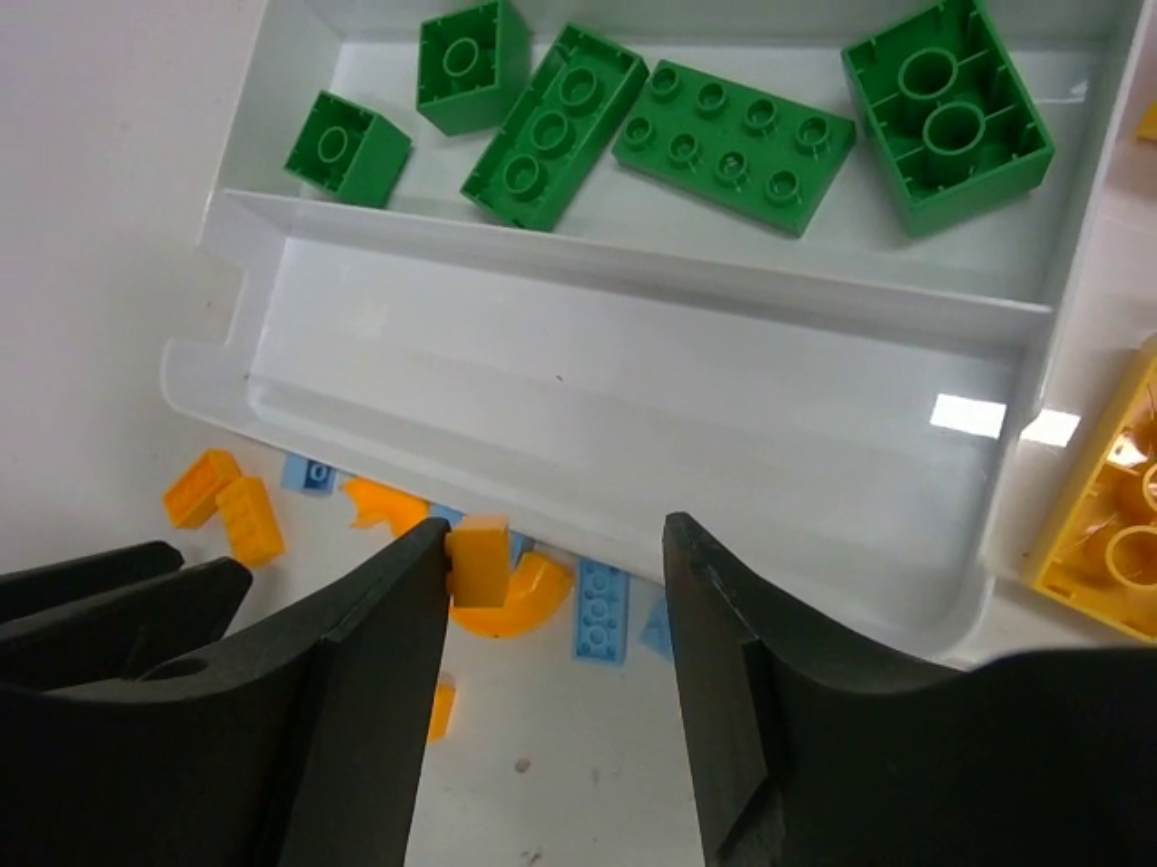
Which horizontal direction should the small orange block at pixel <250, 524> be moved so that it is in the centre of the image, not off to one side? right
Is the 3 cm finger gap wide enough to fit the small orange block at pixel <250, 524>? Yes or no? yes
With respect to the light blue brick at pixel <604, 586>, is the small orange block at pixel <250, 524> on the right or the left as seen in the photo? left
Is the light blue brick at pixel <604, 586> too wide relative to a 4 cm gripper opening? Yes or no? no
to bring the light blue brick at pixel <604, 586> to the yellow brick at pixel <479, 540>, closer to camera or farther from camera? closer
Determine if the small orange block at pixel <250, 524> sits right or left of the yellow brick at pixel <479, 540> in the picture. left
